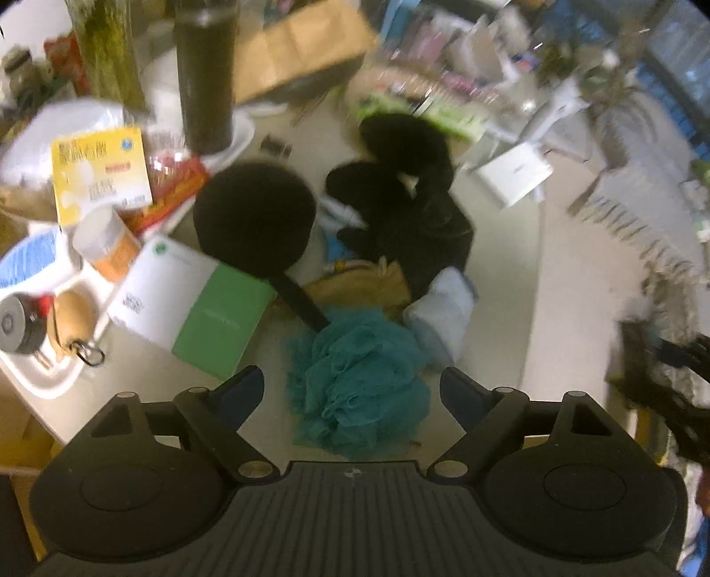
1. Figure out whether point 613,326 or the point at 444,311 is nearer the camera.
The point at 444,311.
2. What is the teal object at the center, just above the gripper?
A ruffled mesh bath puff
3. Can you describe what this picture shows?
A black robotic gripper reaches over a cluttered pale table holding a teal mesh puff, dark objects, boxes, jars and a tray of small items.
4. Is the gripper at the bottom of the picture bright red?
No, it's black.
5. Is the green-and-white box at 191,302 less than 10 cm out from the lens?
No.
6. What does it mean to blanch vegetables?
Boil them briefly, then chill in ice water
